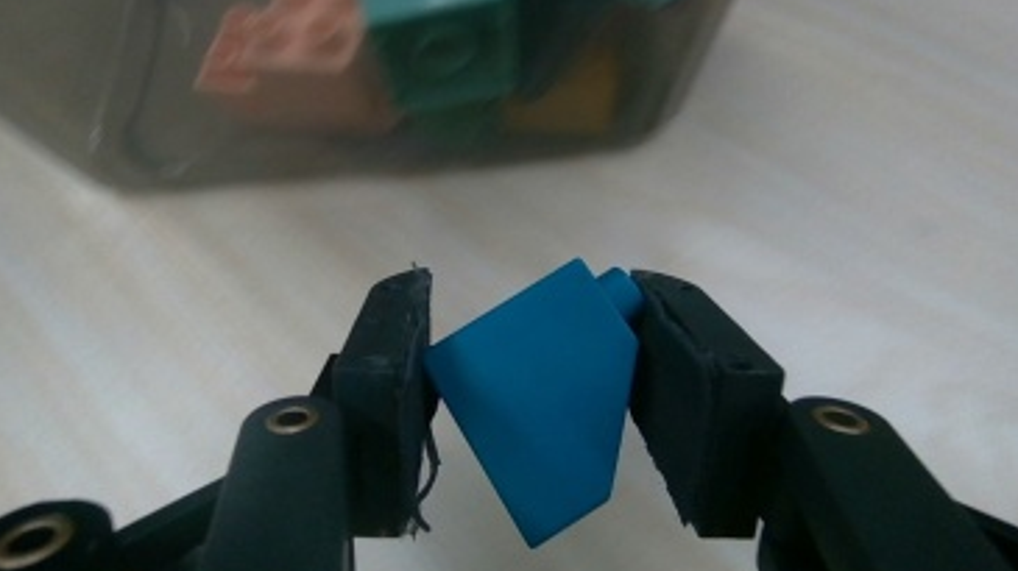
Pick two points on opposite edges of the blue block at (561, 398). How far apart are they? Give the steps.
Actual span ≈ 2.8 cm
Opposite edges: (474, 451), (635, 355)
Span in the image = √((635 - 474)² + (451 - 355)²) = 187 px
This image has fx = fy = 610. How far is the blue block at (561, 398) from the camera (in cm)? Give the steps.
Distance from the camera = focal length × actual span / span in the image = 610 × 2.8 / 187 = 9.1 cm
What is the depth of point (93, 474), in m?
0.157
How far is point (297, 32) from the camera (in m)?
0.157
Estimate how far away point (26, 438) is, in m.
0.162
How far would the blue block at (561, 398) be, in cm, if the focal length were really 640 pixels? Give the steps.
Distance from the camera = focal length × actual span / span in the image = 640 × 2.8 / 187 = 9.6 cm
